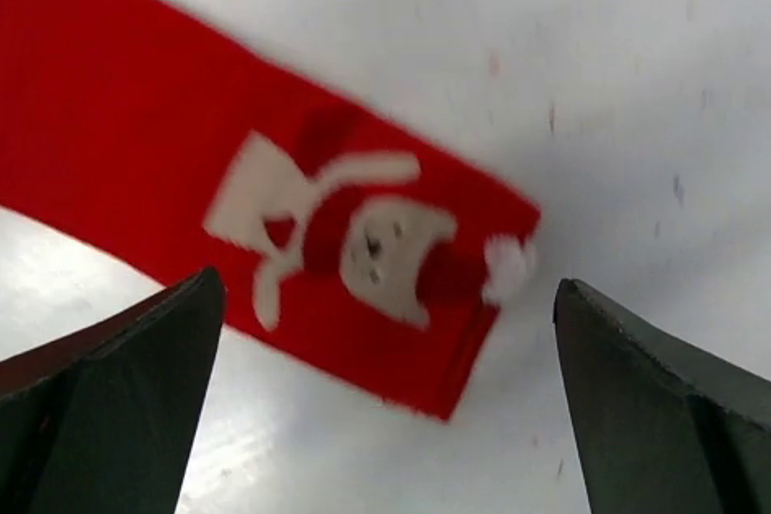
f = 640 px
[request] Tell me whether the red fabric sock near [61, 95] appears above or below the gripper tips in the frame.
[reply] The red fabric sock near [61, 95] appears above the gripper tips in the frame.
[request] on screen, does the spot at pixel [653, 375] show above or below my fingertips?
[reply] The spot at pixel [653, 375] appears below the fingertips in the shot.
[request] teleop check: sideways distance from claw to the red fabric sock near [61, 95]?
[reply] Maybe 4 inches left.
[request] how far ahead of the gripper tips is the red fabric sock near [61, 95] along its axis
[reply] 3 inches along the approach axis.
